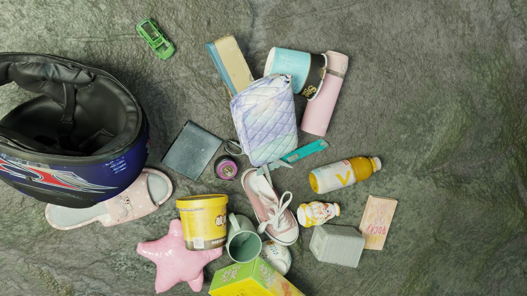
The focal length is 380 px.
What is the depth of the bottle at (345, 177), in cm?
98.2
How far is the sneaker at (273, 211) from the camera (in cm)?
94.1
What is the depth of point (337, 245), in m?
0.977
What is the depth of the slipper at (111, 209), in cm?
84.0
